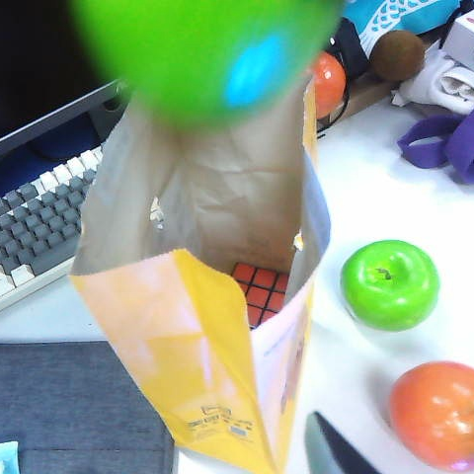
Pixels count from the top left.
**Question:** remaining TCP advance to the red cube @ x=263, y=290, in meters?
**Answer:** 0.266 meters.

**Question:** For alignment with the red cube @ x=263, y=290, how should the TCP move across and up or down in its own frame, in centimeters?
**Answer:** Right 8.4 centimeters and down 15.8 centimeters.

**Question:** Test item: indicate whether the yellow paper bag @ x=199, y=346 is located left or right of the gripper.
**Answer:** Right.

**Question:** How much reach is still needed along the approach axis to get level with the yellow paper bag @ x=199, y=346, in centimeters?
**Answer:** 9.9 centimeters.

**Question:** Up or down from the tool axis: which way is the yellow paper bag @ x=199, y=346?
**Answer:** Down.

